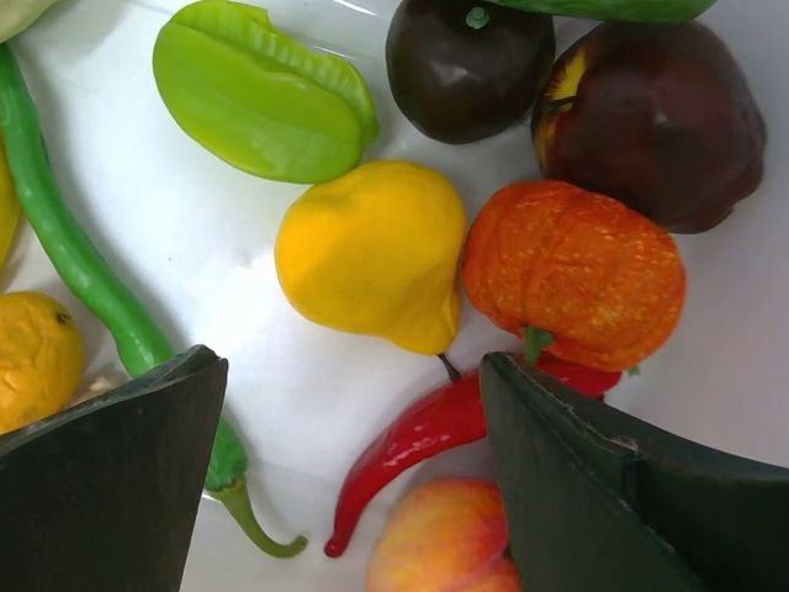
Prompt: By how much should the gripper move forward to bring its tips level with the bumpy orange fruit @ (573,273), in centimetres? No need to be exact. Write numbers in words.
Response: four centimetres

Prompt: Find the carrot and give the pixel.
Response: no carrot in view

